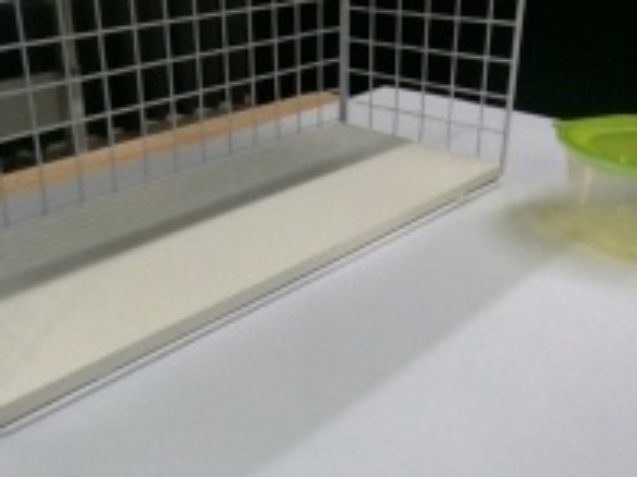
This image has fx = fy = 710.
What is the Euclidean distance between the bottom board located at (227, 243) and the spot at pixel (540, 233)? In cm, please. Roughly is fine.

About 20cm, straight-line.

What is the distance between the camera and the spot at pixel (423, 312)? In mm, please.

Roughly 370mm.

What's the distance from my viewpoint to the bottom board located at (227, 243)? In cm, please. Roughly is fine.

Roughly 40cm from the viewpoint.

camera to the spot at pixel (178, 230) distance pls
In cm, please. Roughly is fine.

It's roughly 42cm from the lens.

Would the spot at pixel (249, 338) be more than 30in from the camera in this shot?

no

